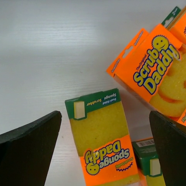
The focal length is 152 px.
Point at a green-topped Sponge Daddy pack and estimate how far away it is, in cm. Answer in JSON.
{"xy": [102, 147], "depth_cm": 19.1}
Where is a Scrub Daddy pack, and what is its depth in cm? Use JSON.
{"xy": [166, 77], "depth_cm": 22.6}
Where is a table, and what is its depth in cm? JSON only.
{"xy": [42, 46], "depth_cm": 25.8}
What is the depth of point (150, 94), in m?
0.221
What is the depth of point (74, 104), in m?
0.189
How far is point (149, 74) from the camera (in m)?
0.221
